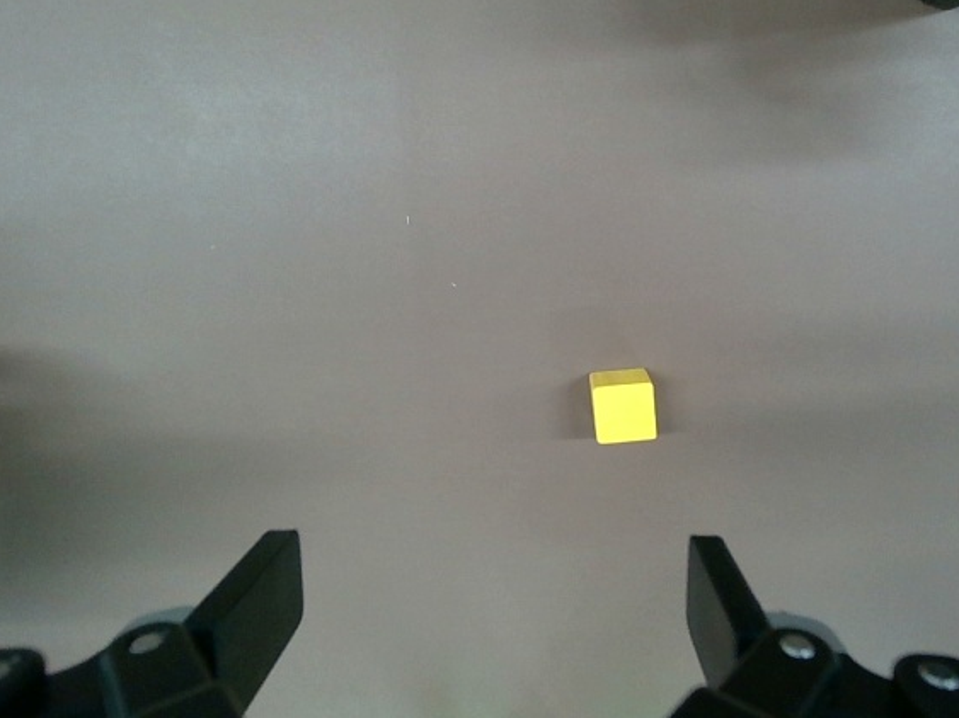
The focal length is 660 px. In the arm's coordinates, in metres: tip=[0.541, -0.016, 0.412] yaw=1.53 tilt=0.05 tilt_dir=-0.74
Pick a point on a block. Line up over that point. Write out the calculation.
Block: at (624, 405)
Where the gripper would land: (541, 308)
Gap right in the image ≈ 0.068 m
Gap up in the image ≈ -0.073 m
Image right, in the arm's axes = (cos(yaw), sin(yaw)) = (cos(1.53), sin(1.53)) = (0.041, 0.999)
Image up, in the arm's axes = (-sin(yaw), cos(yaw)) = (-0.999, 0.041)
Move = gap right * image right + gap up * image up = 0.068 * (0.041, 0.999) + (-0.073) * (-0.999, 0.041) = (0.076, 0.065) m
New position = tip + move = (0.541, -0.016) + (0.076, 0.065) = (0.617, 0.049) m
Distance to move = sqrt(0.076^2 + 0.065^2) = 0.100 m
Lined up already (within 0.02 m)? 0.100 >= 0.02, so no
